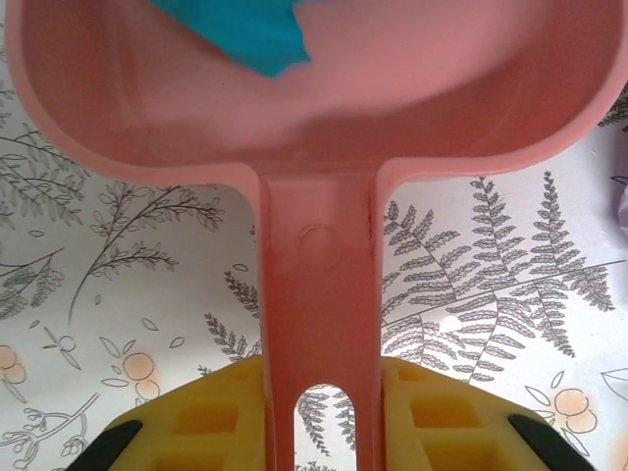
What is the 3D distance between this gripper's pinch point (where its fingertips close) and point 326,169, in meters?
0.054

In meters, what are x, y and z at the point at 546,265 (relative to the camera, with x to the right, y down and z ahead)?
(0.074, 0.009, 0.123)

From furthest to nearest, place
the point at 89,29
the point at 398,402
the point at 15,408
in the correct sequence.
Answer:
the point at 15,408, the point at 89,29, the point at 398,402

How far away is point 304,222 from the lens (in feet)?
0.249

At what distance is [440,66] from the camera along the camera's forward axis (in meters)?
0.112

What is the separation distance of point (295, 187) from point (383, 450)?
0.178 feet

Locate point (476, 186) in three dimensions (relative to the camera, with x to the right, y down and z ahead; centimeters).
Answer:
(5.1, -1.6, 12.2)

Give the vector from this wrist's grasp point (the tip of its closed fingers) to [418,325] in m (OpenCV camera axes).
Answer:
(0.033, -0.004, 0.037)

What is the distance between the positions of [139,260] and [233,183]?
83 millimetres

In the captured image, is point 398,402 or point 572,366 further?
point 572,366

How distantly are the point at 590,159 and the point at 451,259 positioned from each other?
0.051m

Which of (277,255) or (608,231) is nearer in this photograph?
(277,255)

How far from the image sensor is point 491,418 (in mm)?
66

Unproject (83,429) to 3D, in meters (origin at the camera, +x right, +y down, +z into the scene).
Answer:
(-0.095, 0.078, 0.153)

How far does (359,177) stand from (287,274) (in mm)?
24

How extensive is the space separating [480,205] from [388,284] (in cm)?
3.9

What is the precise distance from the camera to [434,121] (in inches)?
4.43

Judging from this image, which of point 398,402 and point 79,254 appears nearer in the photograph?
point 398,402

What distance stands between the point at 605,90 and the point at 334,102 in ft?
0.217

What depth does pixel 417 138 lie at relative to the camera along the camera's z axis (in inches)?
4.43

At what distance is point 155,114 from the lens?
0.374 ft

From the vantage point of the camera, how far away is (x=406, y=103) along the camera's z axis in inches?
4.46

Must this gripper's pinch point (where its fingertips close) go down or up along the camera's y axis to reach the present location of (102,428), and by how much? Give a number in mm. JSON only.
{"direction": "down", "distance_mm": 43}

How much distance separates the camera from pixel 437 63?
0.367 feet

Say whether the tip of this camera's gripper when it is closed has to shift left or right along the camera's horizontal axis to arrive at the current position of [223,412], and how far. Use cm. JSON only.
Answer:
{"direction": "left", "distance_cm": 1.9}

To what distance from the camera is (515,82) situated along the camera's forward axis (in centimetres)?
10.6

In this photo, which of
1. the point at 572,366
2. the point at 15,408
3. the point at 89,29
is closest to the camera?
the point at 89,29
